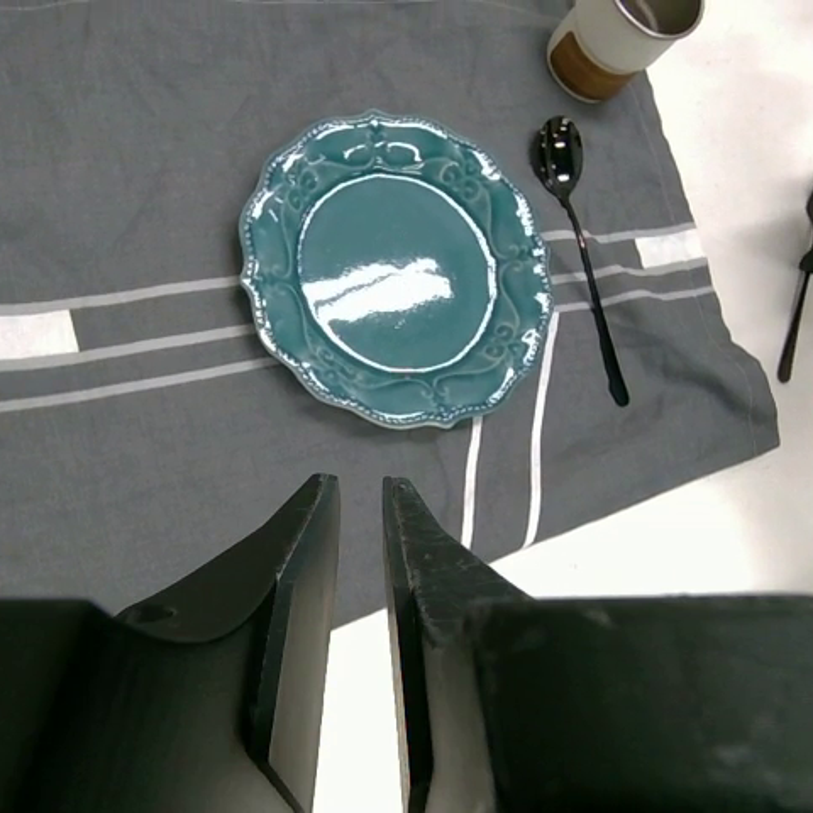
Q1. Panning which way, right or left, would bring the cup through the centre of the view before it exits?
A. right B. left
A1. A. right

Q2. Suppose a half-photo thumbnail must exclude the part of the cloth placemat located at column 48, row 173. Which half, right or left, should it show?
A. right B. left
A2. A. right

